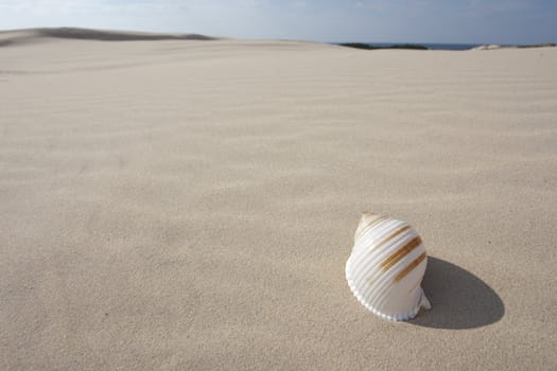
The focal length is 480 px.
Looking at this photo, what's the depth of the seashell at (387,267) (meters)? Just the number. 0.345
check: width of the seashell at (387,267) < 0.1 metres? yes
